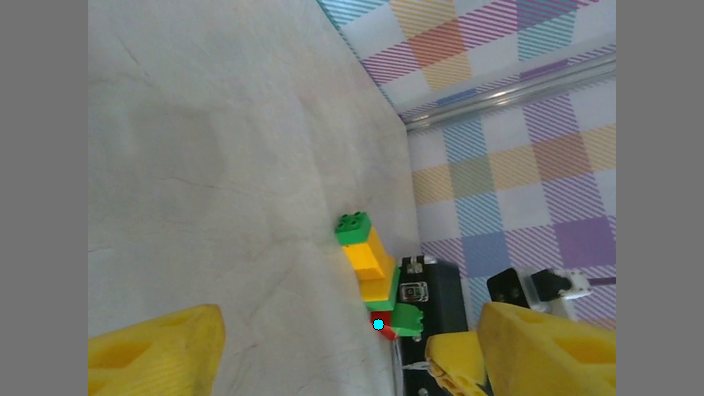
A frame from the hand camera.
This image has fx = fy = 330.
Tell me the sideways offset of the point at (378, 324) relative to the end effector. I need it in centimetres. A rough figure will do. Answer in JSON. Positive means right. {"right_cm": 4}
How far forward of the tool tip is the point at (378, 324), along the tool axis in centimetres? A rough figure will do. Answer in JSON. {"estimate_cm": 22}
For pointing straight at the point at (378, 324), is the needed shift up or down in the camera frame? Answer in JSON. {"estimate": "down"}
